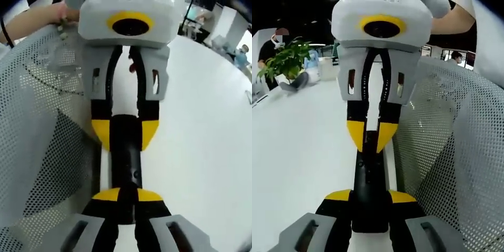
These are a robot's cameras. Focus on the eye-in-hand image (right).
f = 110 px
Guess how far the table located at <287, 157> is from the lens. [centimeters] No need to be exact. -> 14 centimeters
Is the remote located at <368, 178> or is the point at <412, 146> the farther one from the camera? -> the point at <412, 146>
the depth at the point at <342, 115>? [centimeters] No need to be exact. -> 25 centimeters
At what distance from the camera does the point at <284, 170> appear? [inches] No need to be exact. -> 5 inches
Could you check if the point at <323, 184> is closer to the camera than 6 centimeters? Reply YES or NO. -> NO
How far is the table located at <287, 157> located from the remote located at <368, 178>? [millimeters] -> 156 millimeters
